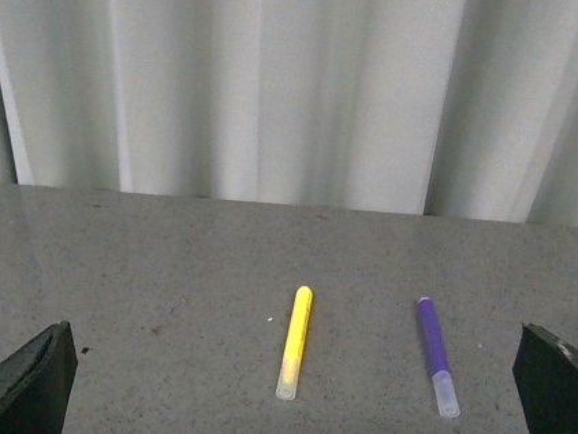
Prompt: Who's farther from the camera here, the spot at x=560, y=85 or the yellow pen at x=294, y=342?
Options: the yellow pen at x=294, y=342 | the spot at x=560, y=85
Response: the spot at x=560, y=85

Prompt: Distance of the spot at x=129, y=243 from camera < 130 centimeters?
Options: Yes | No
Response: Yes

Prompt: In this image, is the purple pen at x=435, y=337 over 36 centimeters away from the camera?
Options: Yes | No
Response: Yes

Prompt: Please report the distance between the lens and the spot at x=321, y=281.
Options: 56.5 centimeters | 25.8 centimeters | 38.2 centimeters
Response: 56.5 centimeters

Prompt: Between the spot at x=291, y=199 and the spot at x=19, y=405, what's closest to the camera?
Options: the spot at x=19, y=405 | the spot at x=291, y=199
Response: the spot at x=19, y=405

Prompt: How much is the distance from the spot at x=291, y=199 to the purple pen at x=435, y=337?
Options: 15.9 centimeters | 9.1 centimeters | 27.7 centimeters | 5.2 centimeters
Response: 27.7 centimeters

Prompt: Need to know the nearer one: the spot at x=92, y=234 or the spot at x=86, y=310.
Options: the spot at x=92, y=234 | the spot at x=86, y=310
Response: the spot at x=86, y=310

